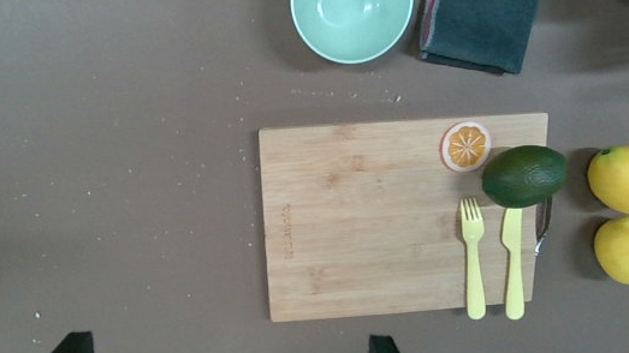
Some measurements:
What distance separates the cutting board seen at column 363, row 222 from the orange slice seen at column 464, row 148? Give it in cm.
14.0 centimeters
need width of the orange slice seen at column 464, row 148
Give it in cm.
5.5 centimeters
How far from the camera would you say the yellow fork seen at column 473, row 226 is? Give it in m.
0.535 meters
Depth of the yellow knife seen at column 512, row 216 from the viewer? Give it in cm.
54.3 centimeters
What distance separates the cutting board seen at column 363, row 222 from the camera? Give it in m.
0.540 meters
